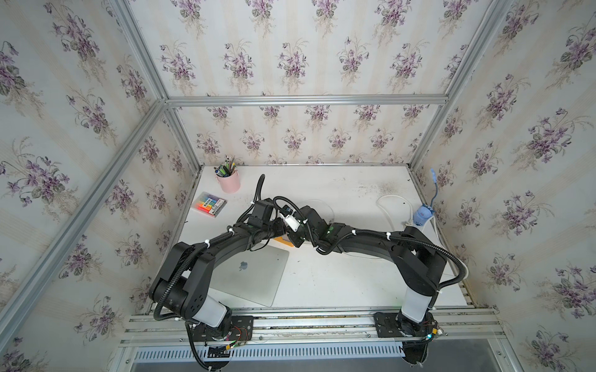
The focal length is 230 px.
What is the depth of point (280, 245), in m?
0.935
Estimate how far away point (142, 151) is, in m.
0.844
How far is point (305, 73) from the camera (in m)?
0.918
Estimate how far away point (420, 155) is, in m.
1.184
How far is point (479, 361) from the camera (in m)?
0.693
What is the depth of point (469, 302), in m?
0.816
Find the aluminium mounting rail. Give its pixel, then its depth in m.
(468, 322), 0.767 m
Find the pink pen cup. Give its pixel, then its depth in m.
(231, 184), 1.062 m
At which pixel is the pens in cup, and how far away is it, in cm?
(225, 170), 102.5 cm
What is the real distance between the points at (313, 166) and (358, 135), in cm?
28.3
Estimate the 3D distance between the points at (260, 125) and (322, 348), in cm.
91.6
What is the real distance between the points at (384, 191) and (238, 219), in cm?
73.2
